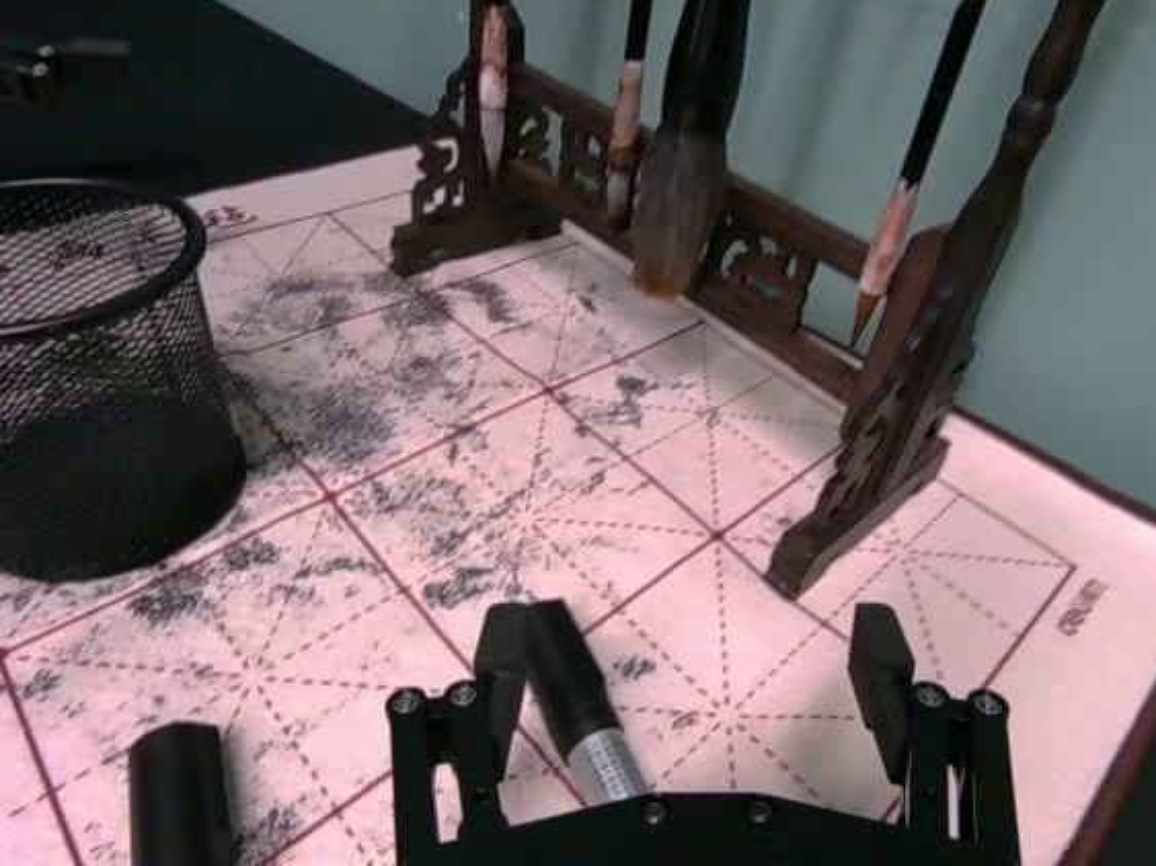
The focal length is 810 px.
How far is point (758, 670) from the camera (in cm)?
25.9
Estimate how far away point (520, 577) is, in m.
0.276
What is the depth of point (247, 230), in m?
0.429
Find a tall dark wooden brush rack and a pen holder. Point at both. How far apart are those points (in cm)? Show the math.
Tall dark wooden brush rack: pixel (906, 392), depth ~ 26.1 cm
Pen holder: pixel (93, 376), depth ~ 21.9 cm
Offset in the image plane ~ 23.5 cm
Depth offset = 26.1 - 21.9 = 4.2 cm
Total distance = sqrt(offset in the image plane**2 + depth offset**2) = sqrt(23.5**2 + 4.2**2) = 23.9 cm
